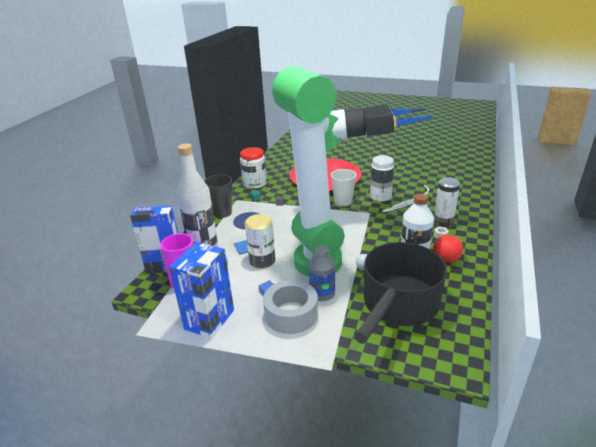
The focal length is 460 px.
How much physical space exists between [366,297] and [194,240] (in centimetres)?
44.0

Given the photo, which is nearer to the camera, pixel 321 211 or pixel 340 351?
pixel 340 351

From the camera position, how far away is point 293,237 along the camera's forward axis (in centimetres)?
123.3

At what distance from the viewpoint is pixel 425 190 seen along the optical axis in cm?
142.6

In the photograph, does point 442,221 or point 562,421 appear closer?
point 442,221

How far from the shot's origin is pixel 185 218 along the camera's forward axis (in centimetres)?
108.7

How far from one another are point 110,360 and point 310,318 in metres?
1.27

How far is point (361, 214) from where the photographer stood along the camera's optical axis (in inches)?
51.97

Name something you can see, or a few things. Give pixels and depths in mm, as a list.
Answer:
- can (260,241): 1073 mm
- jar (253,167): 1434 mm
- cup (343,186): 1319 mm
- bottle (418,223): 1042 mm

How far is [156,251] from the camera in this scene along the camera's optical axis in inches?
42.89

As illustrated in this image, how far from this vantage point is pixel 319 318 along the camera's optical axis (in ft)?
3.18

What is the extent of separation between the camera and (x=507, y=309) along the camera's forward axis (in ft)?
2.97

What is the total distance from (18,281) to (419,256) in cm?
214.6

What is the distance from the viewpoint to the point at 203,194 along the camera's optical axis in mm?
1061

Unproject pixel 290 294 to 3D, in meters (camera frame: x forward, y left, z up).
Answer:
(1.003, 0.017, -0.157)

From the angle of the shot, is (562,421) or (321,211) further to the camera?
(562,421)

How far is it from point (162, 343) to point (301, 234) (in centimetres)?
115.0

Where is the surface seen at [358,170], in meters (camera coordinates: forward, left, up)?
(1.523, -0.203, 0.178)
